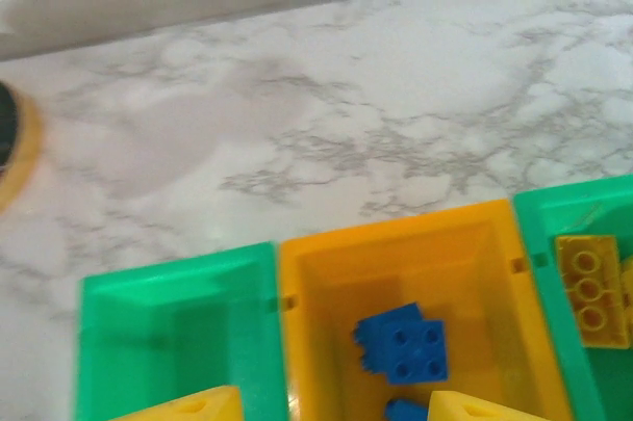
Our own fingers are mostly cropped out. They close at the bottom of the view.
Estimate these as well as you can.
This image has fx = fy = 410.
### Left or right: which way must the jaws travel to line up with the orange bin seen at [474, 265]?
My answer: right.

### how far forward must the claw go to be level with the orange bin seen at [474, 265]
16.6 centimeters or so.

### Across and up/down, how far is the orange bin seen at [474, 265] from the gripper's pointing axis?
You'd move 8.8 centimeters to the right and 4.5 centimeters down.

